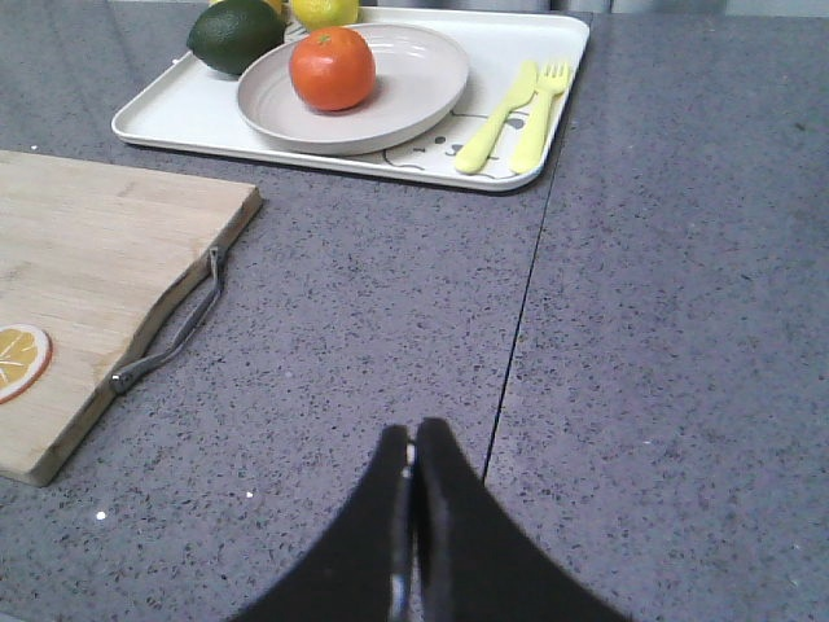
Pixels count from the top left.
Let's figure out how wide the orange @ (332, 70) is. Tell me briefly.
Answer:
About 0.069 m.
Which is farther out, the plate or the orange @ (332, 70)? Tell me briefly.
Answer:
I think the plate.
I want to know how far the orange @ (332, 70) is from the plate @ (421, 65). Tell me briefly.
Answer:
approx 0.119 m
